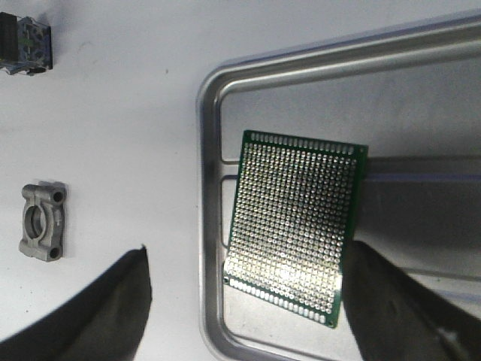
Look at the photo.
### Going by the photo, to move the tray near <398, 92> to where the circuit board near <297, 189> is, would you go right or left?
left

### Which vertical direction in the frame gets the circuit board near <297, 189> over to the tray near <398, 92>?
up

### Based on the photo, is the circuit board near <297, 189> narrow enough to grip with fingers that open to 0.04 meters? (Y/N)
N

